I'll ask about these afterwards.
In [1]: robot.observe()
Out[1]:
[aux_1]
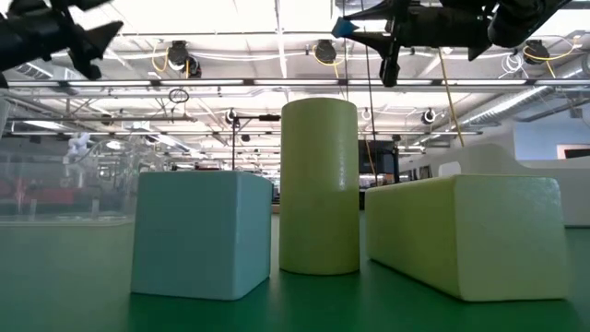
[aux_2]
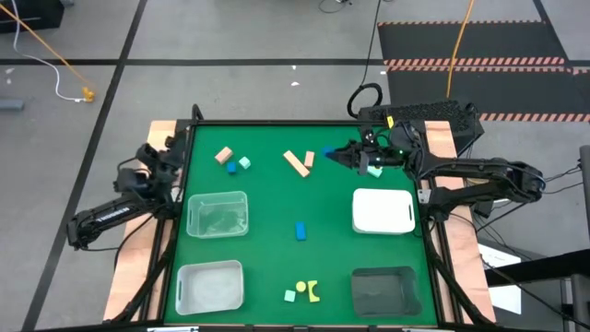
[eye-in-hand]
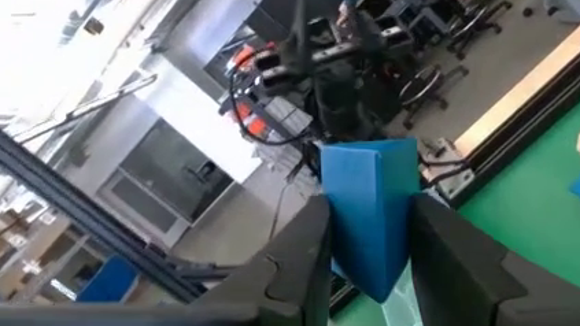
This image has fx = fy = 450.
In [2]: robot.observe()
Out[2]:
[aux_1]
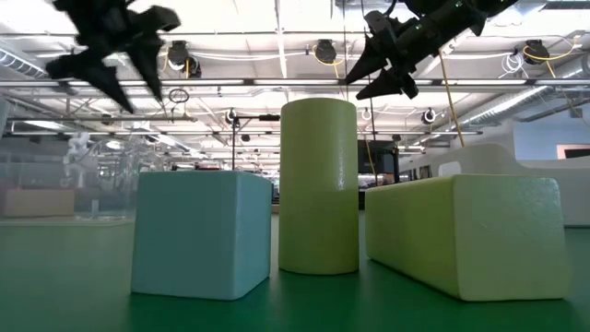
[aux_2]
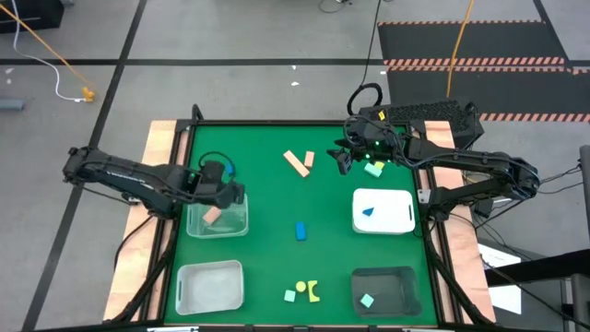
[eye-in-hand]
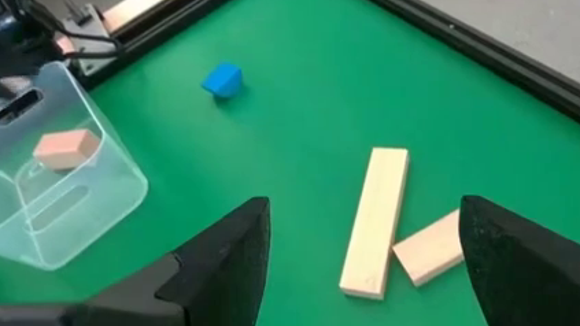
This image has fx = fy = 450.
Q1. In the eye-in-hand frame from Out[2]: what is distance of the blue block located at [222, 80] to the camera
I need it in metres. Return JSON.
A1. {"result_m": 0.5}

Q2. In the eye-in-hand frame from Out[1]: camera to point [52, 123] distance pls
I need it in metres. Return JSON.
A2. {"result_m": 4.6}

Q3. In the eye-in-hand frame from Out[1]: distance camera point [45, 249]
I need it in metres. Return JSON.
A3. {"result_m": 3.6}

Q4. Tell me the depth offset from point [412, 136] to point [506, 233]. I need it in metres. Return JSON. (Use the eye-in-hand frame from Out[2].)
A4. {"result_m": -0.3}

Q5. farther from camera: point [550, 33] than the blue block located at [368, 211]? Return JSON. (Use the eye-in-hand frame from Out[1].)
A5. {"result": true}

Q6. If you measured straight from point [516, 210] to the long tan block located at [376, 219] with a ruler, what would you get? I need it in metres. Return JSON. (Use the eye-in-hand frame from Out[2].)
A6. {"result_m": 0.1}

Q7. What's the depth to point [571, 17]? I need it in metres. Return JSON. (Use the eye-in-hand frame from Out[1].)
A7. {"result_m": 2.5}

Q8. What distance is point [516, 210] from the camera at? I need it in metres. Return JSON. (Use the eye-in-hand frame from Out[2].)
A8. {"result_m": 0.3}

